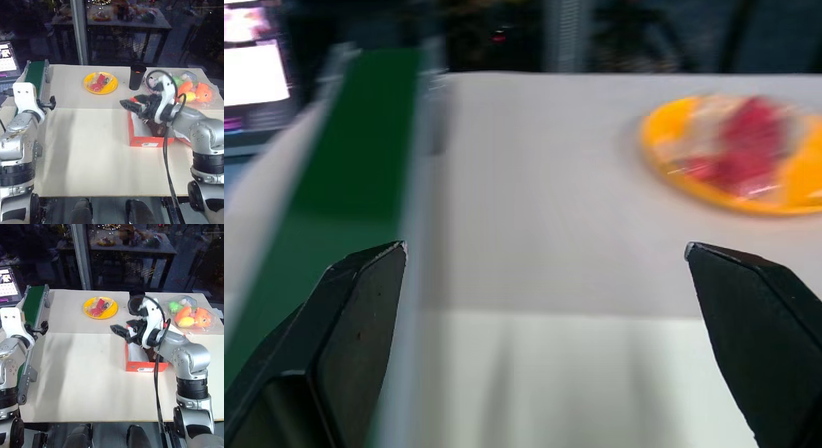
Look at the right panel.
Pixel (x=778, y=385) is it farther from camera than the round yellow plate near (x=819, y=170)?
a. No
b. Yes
a

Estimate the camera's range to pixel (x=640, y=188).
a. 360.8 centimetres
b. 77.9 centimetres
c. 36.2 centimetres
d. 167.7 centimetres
c

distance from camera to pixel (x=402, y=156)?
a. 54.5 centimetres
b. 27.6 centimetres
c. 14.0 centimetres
b

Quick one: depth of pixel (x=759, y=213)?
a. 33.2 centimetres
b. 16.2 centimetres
a

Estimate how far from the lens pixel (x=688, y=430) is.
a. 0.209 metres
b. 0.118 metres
a

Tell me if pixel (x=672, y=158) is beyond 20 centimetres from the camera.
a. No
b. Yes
b

